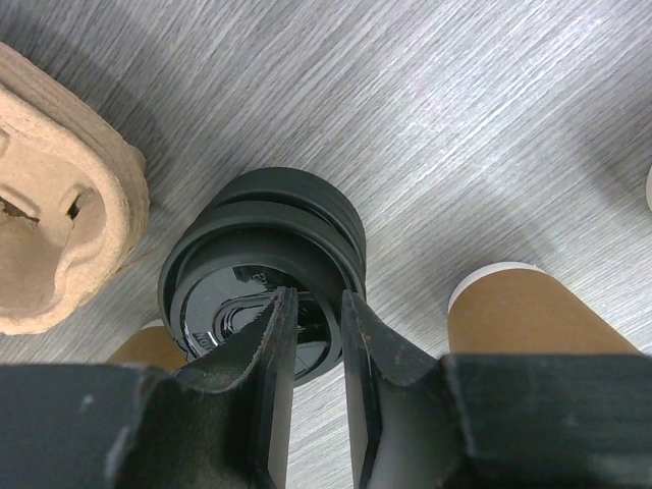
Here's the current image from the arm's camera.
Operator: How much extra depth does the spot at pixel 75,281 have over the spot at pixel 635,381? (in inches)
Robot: 5.0 in
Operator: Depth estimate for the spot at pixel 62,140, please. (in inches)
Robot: 5.3 in
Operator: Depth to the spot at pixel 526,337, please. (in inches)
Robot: 5.9 in
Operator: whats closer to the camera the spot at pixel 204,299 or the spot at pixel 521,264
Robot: the spot at pixel 204,299
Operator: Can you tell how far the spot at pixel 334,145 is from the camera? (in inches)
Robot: 7.6 in
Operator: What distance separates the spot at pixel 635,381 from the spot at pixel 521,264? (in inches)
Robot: 7.6 in
